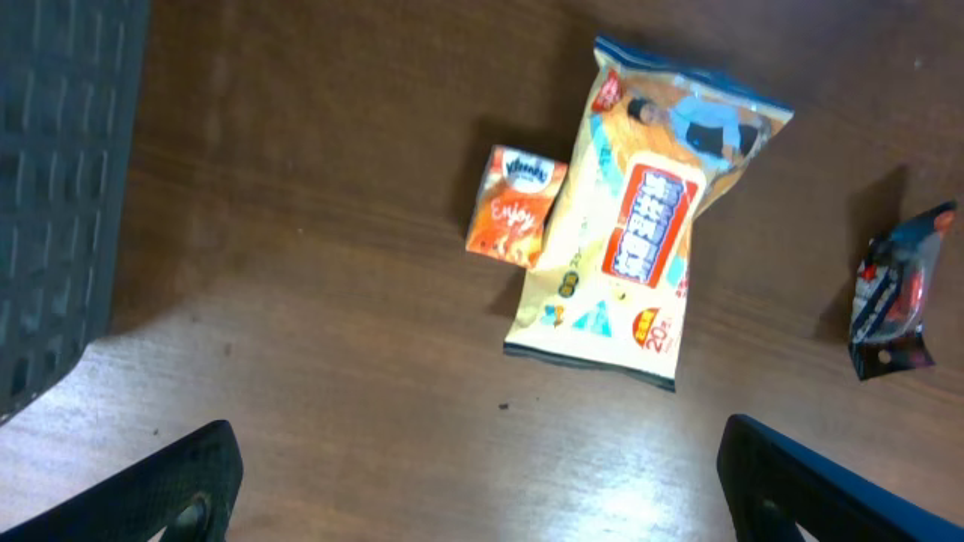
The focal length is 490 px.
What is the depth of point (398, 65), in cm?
33.3
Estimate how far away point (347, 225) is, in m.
0.353
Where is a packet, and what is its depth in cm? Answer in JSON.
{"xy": [674, 128], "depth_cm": 30.8}
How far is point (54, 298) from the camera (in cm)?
27.2
